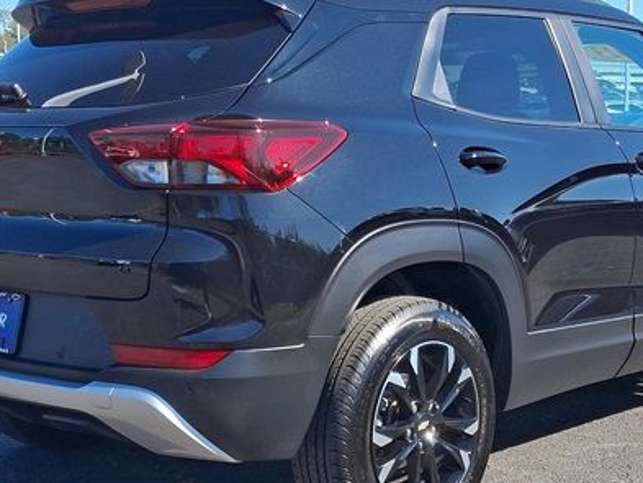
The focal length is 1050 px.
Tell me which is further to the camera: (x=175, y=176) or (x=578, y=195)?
(x=578, y=195)

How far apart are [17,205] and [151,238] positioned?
0.57 meters

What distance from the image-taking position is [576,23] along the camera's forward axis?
14.4 feet

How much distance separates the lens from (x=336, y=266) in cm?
318

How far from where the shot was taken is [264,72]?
128 inches

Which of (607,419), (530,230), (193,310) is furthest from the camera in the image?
(607,419)

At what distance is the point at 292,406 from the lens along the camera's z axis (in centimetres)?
313

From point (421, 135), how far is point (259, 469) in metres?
1.66

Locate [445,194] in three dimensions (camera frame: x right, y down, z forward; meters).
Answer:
(0.41, -0.16, 3.49)

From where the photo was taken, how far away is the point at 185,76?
130 inches

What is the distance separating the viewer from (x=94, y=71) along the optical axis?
139 inches

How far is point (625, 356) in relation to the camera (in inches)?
170

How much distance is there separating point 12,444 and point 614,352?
8.61 ft

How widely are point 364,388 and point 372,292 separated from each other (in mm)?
391

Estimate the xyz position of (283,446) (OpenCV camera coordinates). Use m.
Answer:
(-0.11, 0.62, 3.16)

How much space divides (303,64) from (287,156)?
38cm

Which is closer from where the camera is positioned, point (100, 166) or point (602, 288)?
point (100, 166)

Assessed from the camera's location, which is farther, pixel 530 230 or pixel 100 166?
pixel 530 230

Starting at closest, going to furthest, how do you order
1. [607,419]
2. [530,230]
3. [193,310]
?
[193,310]
[530,230]
[607,419]

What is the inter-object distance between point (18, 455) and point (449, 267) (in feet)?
6.93

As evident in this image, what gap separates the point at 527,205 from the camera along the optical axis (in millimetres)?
3760

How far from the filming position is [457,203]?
351 centimetres

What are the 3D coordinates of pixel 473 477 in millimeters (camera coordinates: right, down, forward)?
(533, 826, 3661)
